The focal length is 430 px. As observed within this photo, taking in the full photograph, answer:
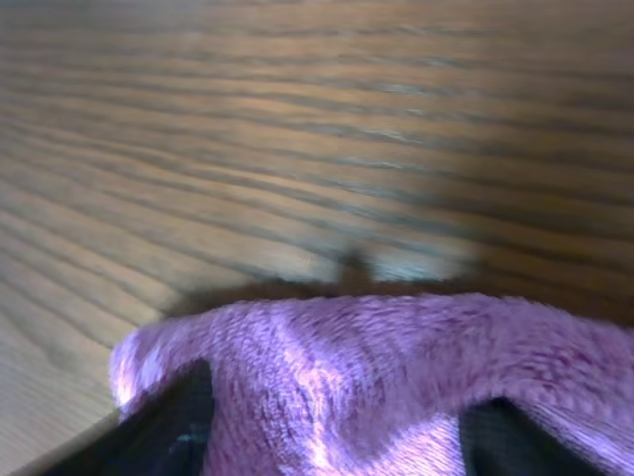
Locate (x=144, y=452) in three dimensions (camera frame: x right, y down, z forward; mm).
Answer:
(-26, 32, 65)

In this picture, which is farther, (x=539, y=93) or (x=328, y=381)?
(x=328, y=381)

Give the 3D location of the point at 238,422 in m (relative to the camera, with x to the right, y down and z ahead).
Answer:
(-0.022, 0.052, 0.122)

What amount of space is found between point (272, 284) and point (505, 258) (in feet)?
0.22

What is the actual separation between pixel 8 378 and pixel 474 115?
233 mm

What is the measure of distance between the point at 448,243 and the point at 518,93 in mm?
38

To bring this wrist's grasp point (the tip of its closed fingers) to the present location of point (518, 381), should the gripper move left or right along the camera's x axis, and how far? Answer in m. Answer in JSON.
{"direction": "right", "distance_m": 0.040}

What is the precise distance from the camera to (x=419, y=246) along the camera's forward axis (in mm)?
108

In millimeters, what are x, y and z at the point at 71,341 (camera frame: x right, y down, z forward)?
(-101, 43, 181)

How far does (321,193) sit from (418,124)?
3.2 centimetres

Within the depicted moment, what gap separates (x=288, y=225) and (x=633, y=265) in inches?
3.33

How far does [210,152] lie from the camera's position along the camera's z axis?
5.35 inches

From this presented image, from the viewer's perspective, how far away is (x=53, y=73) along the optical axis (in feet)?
0.55

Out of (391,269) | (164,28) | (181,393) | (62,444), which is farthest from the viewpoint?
(62,444)

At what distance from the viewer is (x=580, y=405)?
0.284 feet

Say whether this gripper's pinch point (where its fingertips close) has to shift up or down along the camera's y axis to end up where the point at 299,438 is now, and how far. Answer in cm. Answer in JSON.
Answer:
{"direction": "down", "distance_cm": 2.1}

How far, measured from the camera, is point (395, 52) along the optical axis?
0.345ft

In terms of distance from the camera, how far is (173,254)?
5.83 inches

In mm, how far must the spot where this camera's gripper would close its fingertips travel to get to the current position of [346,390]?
18

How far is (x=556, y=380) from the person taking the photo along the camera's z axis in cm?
8.8

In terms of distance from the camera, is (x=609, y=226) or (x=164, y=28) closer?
(x=609, y=226)

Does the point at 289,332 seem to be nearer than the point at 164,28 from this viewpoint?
Yes

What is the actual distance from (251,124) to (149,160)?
4.4 centimetres

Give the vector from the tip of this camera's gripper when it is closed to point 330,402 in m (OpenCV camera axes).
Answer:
(0.000, 0.009, 0.019)

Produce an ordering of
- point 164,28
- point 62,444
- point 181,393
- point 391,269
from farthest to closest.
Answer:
point 62,444, point 164,28, point 391,269, point 181,393

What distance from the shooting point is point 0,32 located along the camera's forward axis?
18.0cm

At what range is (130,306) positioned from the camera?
0.16 meters
